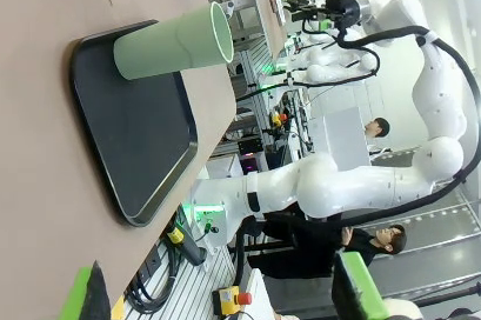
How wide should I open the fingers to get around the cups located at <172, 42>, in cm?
Around 7.1 centimetres across.
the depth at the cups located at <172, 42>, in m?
Looks like 0.561 metres.
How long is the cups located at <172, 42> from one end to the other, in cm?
It's about 17.2 centimetres long.
